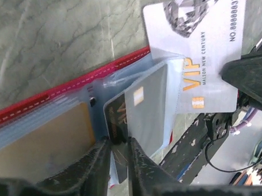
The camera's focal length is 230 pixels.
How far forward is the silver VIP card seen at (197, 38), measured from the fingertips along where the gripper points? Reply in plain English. The remaining forward travel before the fingers are even with the silver VIP card seen at (197, 38) is 4.1 cm.
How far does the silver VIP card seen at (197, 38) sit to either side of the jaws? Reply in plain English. The off-center distance of the silver VIP card seen at (197, 38) from the gripper centerline is 4.0 cm right.
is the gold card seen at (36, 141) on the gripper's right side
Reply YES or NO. NO
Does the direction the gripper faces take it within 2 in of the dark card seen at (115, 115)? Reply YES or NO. YES
